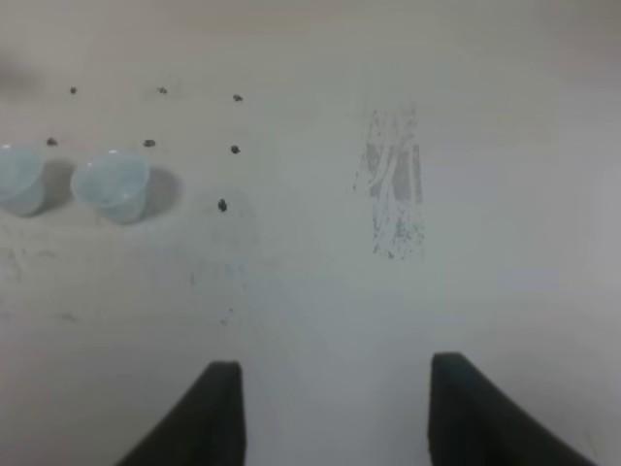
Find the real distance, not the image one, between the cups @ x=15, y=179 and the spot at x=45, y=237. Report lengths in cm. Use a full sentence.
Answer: The distance of the cups @ x=15, y=179 from the spot at x=45, y=237 is about 5.4 centimeters.
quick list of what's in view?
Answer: two pale cups, worn tabletop with dark spots, gripper fingers
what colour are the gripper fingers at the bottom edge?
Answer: black
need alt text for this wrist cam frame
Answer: A robot gripper hovers over a pale, scuffed work surface with small containers off to the left.
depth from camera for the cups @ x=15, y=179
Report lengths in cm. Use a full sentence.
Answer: In camera coordinates, the cups @ x=15, y=179 has a depth of 47.4 centimeters.
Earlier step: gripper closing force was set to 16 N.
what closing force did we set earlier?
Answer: The gripper closing force was set to 16 N.
